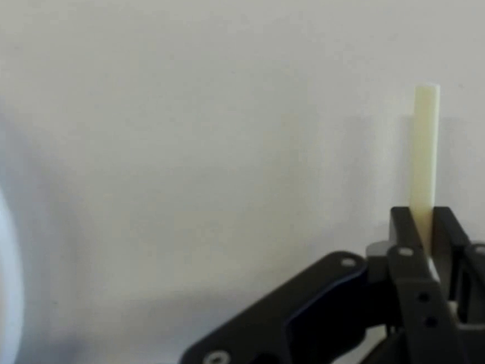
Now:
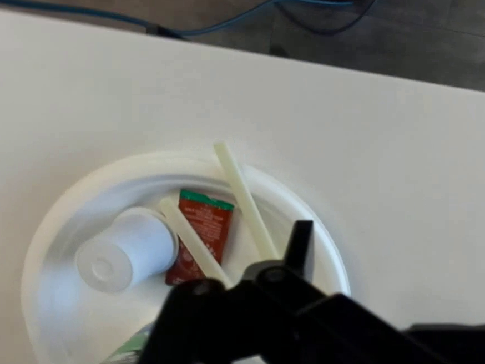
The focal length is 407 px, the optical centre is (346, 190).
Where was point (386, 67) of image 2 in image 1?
out of view
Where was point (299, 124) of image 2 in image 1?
out of view
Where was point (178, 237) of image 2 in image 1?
out of view
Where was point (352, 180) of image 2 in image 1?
out of view
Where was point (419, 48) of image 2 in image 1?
out of view
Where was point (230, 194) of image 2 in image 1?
out of view
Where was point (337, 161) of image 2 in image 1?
out of view
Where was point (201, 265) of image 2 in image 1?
out of view
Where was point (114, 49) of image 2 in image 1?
out of view
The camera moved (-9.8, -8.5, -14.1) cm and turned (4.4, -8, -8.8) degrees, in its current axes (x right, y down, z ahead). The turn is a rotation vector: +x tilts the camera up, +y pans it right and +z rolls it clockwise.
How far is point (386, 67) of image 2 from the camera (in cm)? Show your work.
In image 1: out of view, so can't triangulate
Depth ≈ 111.3 cm
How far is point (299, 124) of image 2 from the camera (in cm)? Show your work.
In image 1: out of view, so can't triangulate
Depth ≈ 28.2 cm
